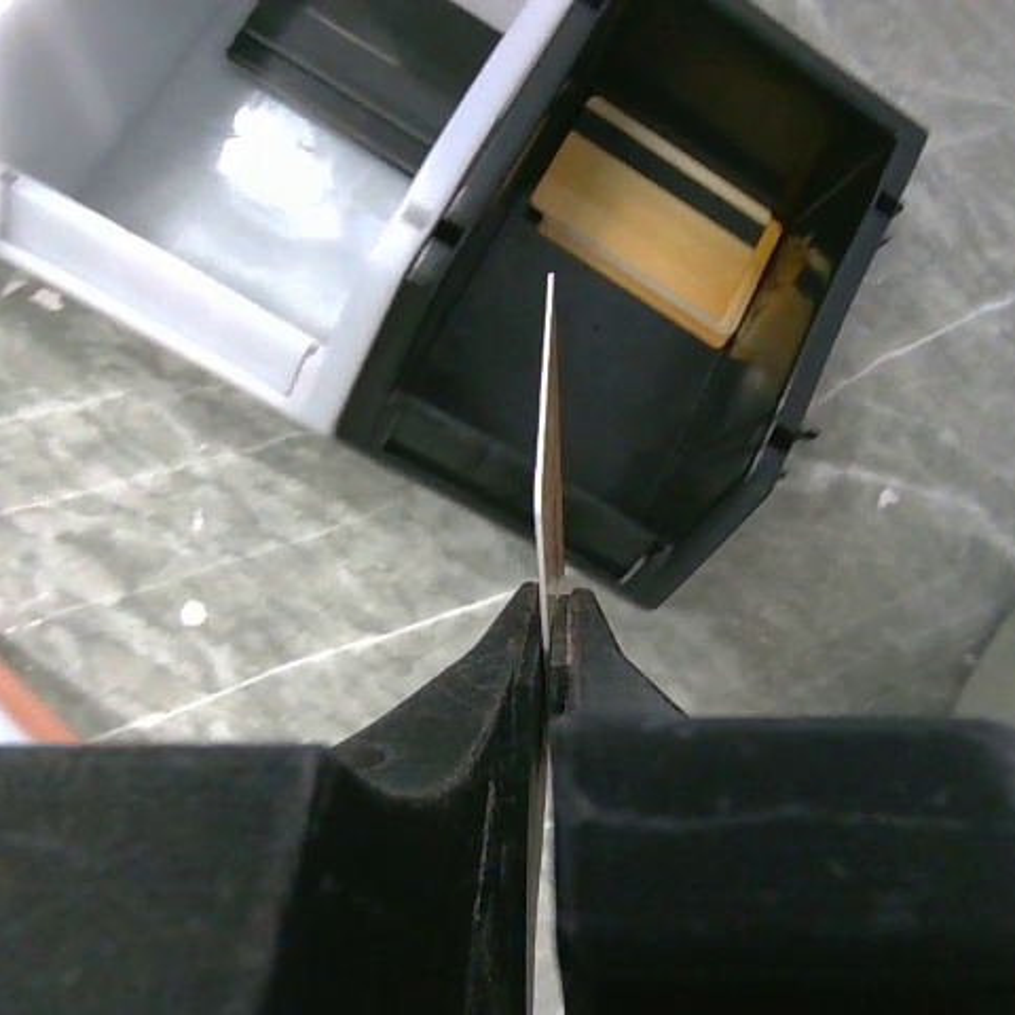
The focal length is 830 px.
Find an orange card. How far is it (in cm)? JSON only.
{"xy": [654, 218], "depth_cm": 32.3}
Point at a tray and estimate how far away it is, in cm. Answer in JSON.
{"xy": [851, 235], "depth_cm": 26.6}
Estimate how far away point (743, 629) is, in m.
0.321
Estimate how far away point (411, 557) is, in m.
0.290
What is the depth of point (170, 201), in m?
0.280
